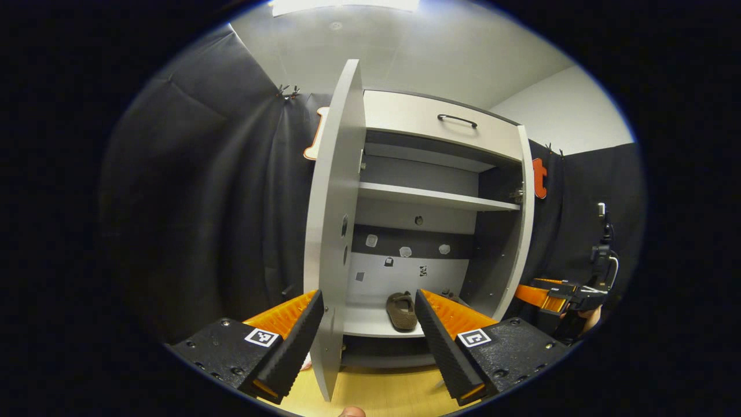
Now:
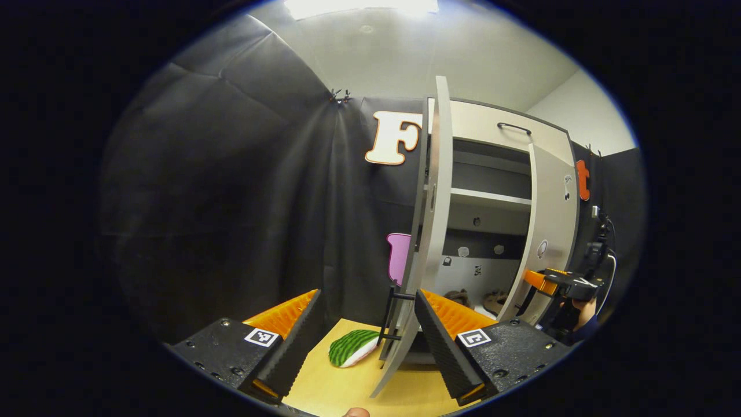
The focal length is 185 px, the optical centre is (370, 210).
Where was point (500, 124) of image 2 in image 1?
[441, 115]
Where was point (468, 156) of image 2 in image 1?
[404, 150]
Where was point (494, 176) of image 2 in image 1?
[438, 173]
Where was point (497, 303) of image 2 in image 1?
hidden
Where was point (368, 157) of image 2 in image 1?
[306, 154]
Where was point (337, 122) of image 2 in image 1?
[281, 118]
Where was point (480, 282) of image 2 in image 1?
[426, 283]
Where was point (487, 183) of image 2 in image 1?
[430, 180]
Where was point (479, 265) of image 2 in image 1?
[424, 265]
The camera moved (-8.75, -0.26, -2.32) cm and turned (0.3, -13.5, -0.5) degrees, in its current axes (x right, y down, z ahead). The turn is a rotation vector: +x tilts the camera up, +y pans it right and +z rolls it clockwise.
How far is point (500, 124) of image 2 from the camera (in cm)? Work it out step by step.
Same point in image 1: (441, 115)
Lens distortion: too large to triangulate
Estimated depth ≈ 37.2 cm
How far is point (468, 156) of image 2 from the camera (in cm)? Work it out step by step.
Same point in image 1: (404, 150)
Lens distortion: too large to triangulate
Estimated depth ≈ 55.2 cm
